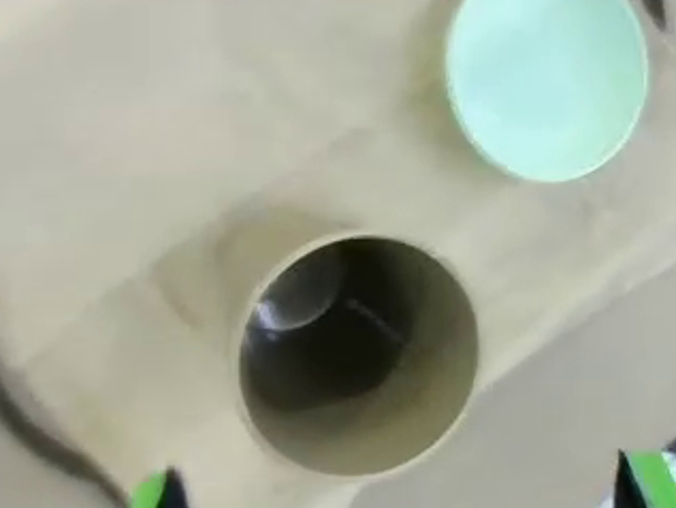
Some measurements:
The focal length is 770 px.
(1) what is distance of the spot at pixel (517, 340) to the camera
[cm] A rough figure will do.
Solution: 42 centimeters, roughly.
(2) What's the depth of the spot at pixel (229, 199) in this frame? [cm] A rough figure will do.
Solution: Its depth is about 39 centimeters.
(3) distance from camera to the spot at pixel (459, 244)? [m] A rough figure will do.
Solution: Estimated at 0.42 meters.
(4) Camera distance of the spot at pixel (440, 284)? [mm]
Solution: 277 millimeters from the camera.
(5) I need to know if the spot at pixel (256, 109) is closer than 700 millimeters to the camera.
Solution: yes
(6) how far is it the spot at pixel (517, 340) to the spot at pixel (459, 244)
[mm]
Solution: Around 63 millimeters, point to point.
